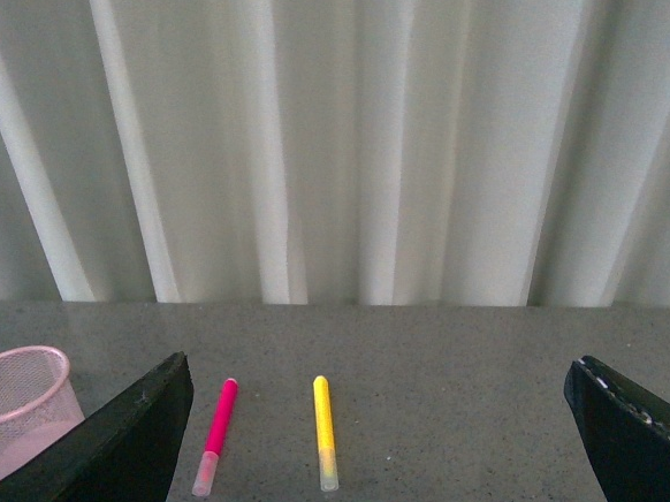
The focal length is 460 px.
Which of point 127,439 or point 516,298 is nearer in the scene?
point 127,439

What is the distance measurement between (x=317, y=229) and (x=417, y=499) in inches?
13.96

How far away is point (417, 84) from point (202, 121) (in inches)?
10.22

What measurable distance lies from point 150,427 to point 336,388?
435 millimetres

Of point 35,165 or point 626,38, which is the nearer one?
point 626,38

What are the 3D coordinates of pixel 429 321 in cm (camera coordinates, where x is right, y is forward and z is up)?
(12.6, 60.8, -9.4)

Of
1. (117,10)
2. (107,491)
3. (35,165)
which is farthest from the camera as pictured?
(35,165)

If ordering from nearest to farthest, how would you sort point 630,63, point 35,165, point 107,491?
point 107,491
point 630,63
point 35,165

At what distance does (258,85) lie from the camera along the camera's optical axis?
20.46 inches

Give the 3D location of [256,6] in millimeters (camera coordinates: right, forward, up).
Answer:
(-81, 474, 250)

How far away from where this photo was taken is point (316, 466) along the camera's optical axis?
40.7 centimetres

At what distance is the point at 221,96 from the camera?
0.557m

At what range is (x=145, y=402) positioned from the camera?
8.0 centimetres

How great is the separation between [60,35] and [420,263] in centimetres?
51.6

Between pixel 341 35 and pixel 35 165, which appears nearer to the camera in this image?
pixel 341 35

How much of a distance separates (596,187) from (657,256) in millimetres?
160

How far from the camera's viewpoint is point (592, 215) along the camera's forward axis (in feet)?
1.924

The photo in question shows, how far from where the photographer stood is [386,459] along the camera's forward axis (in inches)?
16.28

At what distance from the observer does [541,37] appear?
1.577 ft

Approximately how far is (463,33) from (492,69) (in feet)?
0.165

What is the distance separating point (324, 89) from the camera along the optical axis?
1.768ft

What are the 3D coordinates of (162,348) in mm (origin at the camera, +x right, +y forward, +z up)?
(-213, 563, -121)

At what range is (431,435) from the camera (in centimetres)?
43.7
